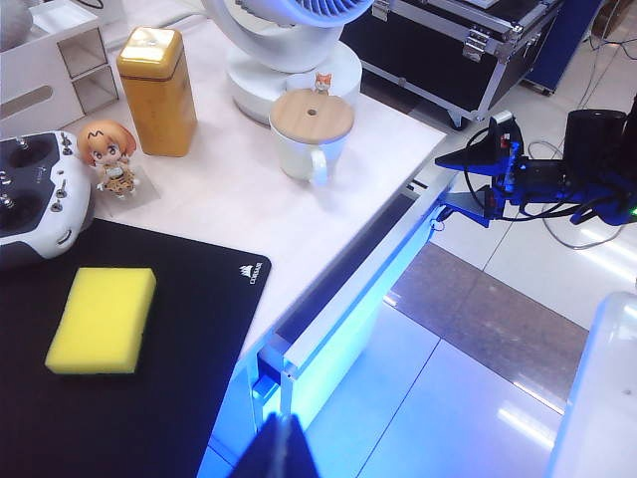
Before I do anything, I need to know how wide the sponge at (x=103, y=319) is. 7.2 centimetres
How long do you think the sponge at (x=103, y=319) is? 10.1 centimetres
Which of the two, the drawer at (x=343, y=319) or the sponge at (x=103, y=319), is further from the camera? the drawer
